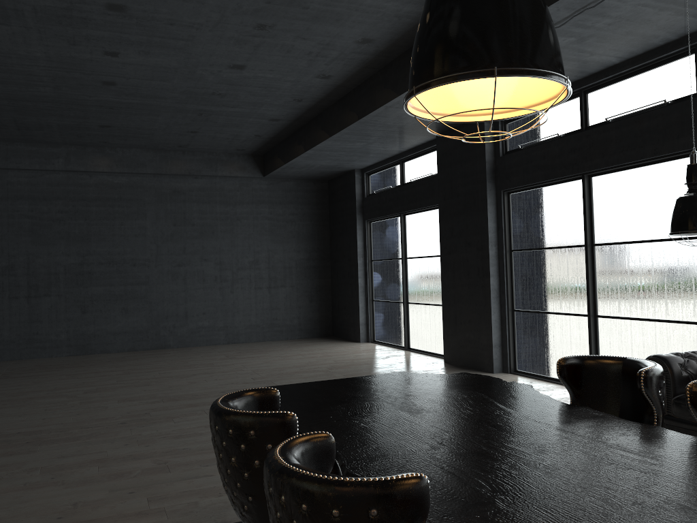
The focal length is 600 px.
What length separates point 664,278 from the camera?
6.49m

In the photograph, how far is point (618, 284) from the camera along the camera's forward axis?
7057 mm

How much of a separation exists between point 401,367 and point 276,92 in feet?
15.5

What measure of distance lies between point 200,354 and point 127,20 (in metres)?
7.17

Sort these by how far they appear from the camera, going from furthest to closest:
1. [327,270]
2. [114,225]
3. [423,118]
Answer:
[327,270] → [114,225] → [423,118]

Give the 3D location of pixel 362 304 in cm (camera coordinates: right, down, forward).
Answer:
(31, 107, 1324)

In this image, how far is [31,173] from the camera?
12267mm

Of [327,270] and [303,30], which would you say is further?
[327,270]

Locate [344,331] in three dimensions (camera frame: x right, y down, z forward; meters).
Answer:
(-0.09, 1.78, 14.00)

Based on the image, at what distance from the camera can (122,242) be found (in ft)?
42.3

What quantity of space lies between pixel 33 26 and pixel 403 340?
8.17 metres

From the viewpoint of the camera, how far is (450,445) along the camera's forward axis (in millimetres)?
2131

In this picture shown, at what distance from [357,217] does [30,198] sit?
22.1ft

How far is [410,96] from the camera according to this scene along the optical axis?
221 centimetres

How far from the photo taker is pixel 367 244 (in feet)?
43.4

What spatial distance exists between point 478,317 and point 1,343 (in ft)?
30.5

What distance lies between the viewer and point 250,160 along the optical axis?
13.9 m

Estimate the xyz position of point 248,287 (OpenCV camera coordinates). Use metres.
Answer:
(-2.32, 0.73, 13.93)

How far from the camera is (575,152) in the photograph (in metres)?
7.50

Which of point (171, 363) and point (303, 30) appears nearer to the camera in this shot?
point (303, 30)

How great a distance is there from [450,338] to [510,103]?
7693 mm

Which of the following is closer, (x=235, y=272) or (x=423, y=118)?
(x=423, y=118)

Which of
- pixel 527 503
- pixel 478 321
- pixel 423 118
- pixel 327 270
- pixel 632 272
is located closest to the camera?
pixel 527 503
